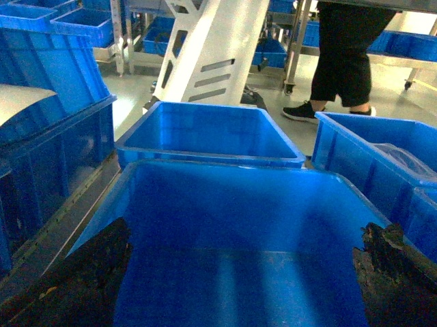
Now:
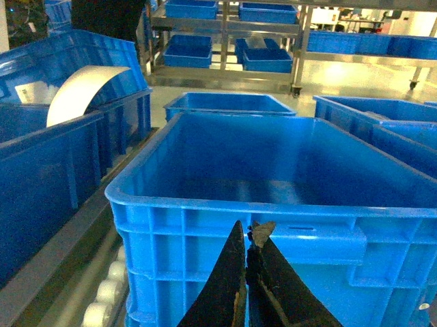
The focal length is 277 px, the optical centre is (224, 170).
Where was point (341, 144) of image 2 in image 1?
hidden
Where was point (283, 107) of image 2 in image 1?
[283, 140]
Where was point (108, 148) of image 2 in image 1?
[32, 199]
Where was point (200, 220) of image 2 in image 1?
out of view
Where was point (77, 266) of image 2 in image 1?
out of view
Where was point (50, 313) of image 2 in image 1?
out of view
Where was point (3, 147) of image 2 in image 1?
out of view
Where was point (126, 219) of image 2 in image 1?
out of view
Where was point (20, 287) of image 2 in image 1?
out of view
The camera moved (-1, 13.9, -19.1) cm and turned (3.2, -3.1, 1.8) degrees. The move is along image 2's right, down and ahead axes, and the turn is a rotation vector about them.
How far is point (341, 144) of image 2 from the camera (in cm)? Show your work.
In image 1: hidden, so can't triangulate
Depth by eye ~ 48.1 cm
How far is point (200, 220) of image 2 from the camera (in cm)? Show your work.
In image 1: out of view, so can't triangulate
Depth by eye ~ 22.1 cm
